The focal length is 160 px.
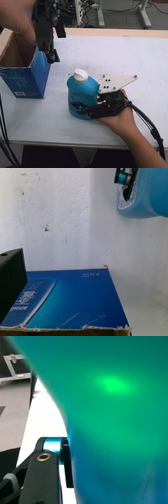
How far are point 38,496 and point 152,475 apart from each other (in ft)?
0.133

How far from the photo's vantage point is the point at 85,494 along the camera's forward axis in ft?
0.237

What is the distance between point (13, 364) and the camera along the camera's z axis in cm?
169.9

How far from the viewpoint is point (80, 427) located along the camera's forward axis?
2.18 inches

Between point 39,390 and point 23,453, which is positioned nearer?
point 23,453

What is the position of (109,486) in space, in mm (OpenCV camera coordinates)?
(10, 27, 61)

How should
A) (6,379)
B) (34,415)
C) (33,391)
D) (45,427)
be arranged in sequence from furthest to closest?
(6,379)
(33,391)
(34,415)
(45,427)

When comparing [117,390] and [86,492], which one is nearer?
[117,390]

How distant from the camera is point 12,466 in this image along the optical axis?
0.861 feet

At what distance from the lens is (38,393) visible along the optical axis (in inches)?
12.50

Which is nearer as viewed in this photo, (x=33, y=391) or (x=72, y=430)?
(x=72, y=430)

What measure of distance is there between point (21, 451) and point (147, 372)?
0.195 m

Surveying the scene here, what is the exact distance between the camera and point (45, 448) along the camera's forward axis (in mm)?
90

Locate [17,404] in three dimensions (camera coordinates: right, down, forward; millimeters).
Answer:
(-658, -154, 1644)

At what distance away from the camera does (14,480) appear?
0.075 m

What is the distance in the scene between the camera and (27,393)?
1801 mm

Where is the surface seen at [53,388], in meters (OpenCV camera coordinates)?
(-0.010, -0.011, 0.055)

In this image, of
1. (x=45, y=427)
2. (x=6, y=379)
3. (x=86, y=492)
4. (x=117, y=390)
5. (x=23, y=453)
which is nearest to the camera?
(x=117, y=390)

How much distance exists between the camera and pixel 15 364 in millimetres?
1695

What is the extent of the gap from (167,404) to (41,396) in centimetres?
28.8

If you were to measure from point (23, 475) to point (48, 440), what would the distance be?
0.022m

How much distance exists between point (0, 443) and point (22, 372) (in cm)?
85.5
